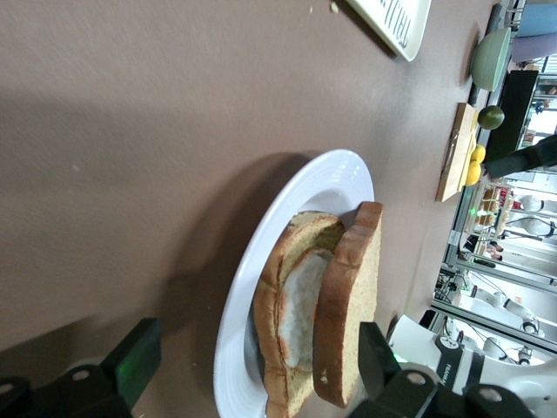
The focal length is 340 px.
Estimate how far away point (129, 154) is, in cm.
14.3
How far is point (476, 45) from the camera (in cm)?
77.2
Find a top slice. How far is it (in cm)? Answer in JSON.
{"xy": [352, 297], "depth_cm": 21.3}
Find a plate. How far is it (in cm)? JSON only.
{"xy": [287, 210], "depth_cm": 20.4}
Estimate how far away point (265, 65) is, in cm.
19.9
